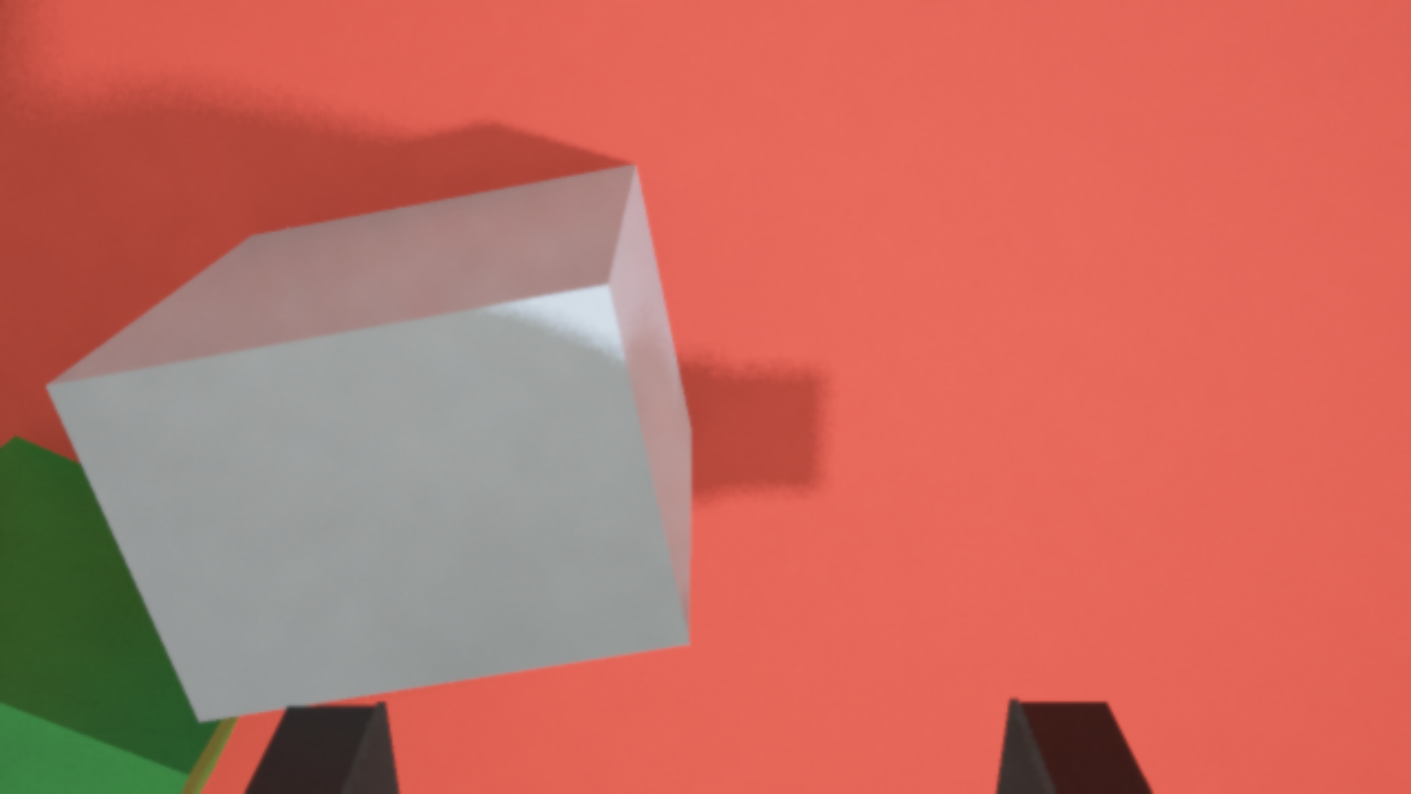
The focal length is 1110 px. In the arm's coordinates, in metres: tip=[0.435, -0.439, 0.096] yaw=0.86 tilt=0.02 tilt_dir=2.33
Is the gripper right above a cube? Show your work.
Cube: pixel (84, 649)
Spot straight below the gripper: (696, 448)
Gap right in the image ~ -0.087 m
Gap up in the image ~ -0.012 m
Image right, in the arm's axes = (cos(yaw), sin(yaw)) = (cos(0.86), sin(0.86)) = (0.652, 0.758)
Image up, in the arm's axes = (-sin(yaw), cos(yaw)) = (-0.758, 0.652)
Move = gap right * image right + gap up * image up = -0.087 * (0.652, 0.758) + (-0.012) * (-0.758, 0.652) = (-0.048, -0.074) m
Goal = tip + move = (0.435, -0.439) + (-0.048, -0.074) = (0.387, -0.513) m
Distance to move = sqrt((-0.048)**2 + (-0.074)**2) = 0.088 m
Lined up (within 0.02 m)? 0.088 >= 0.02, so no
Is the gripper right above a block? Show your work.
Block: pixel (402, 448)
Spot straight below the gripper: (696, 448)
Gap right in the image ~ -0.032 m
Gap up in the image ~ 0.030 m
Image right, in the arm's axes = (cos(yaw), sin(yaw)) = (cos(0.86), sin(0.86)) = (0.652, 0.758)
Image up, in the arm's axes = (-sin(yaw), cos(yaw)) = (-0.758, 0.652)
Move = gap right * image right + gap up * image up = -0.032 * (0.652, 0.758) + 0.030 * (-0.758, 0.652) = (-0.044, -0.005) m
Goal = tip + move = (0.435, -0.439) + (-0.044, -0.005) = (0.391, -0.444) m
Distance to move = sqrt((-0.044)**2 + (-0.005)**2) = 0.044 m
Lined up (within 0.02 m)? 0.044 >= 0.02, so no
